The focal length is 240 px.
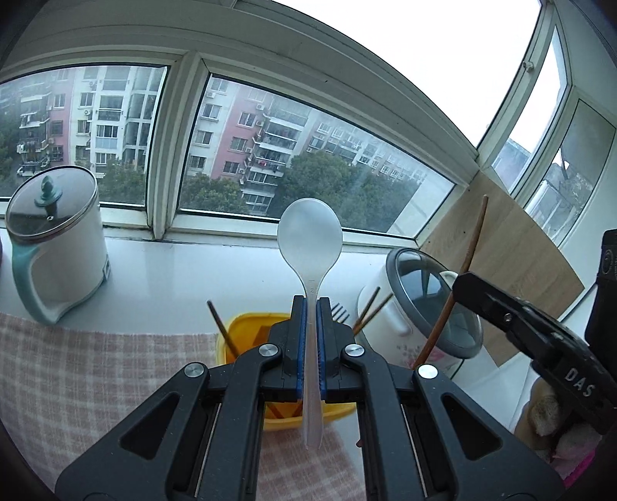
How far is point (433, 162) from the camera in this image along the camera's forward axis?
56.1 centimetres

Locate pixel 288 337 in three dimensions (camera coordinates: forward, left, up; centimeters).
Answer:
(8.7, 0.8, -3.6)

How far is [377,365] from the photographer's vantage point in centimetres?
7.0

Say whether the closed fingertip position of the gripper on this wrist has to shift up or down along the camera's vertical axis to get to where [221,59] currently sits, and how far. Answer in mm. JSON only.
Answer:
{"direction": "up", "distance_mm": 287}

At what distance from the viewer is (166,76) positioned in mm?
250

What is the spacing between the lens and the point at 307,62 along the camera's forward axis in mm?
276

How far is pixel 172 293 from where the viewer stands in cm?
33.6

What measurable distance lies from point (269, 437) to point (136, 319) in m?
0.251

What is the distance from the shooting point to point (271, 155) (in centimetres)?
45.0

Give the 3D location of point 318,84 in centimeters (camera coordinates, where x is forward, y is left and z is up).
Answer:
(31.0, -1.4, 24.6)

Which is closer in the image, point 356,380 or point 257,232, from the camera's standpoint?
point 356,380

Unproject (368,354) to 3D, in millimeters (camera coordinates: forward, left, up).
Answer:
(77, -21, -40)

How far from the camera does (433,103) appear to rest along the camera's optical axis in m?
0.470

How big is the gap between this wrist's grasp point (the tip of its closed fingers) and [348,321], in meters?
0.364

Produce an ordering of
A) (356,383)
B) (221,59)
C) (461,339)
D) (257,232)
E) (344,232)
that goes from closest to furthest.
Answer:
(356,383) → (221,59) → (461,339) → (257,232) → (344,232)

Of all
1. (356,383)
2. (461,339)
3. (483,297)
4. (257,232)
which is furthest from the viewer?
(257,232)

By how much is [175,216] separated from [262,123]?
0.255 metres

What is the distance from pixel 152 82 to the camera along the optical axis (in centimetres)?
25.2

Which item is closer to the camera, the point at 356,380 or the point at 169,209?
the point at 356,380

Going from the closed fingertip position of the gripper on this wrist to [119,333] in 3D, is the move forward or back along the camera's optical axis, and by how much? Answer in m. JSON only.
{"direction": "forward", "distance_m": 0.109}

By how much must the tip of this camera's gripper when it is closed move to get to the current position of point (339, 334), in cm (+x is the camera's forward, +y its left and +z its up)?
(-3.7, -1.3, -0.3)

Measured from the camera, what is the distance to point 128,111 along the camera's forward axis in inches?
10.48

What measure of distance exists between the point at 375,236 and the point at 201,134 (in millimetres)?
602

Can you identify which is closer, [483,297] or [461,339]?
[483,297]

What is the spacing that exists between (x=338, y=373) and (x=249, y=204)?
482 millimetres

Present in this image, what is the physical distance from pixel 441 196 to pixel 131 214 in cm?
94.1

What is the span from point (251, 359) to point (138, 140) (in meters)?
0.433
